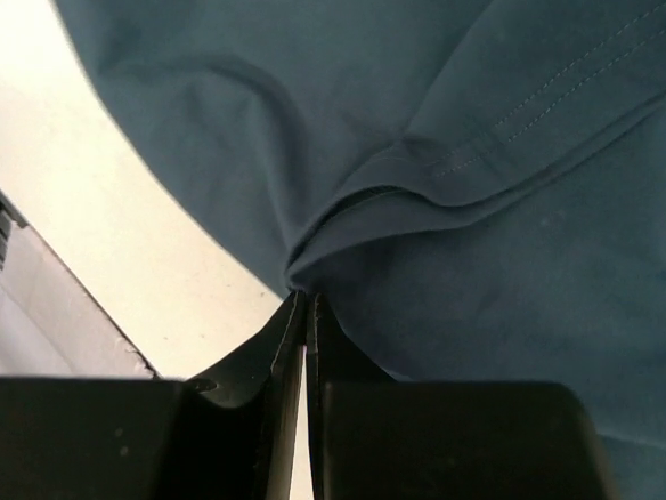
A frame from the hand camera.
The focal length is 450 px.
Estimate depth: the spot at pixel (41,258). 34.1 centimetres.
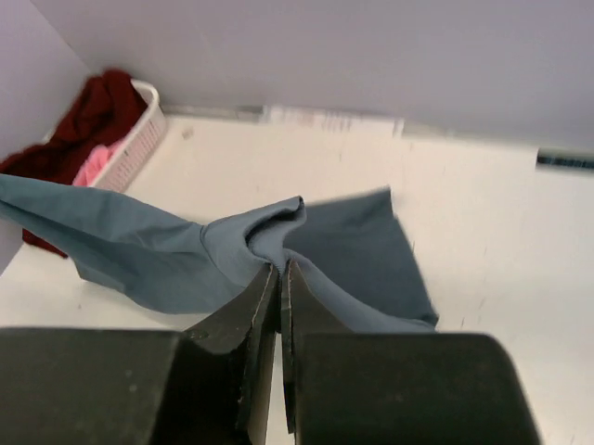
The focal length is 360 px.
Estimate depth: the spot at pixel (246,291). 10.4 centimetres.
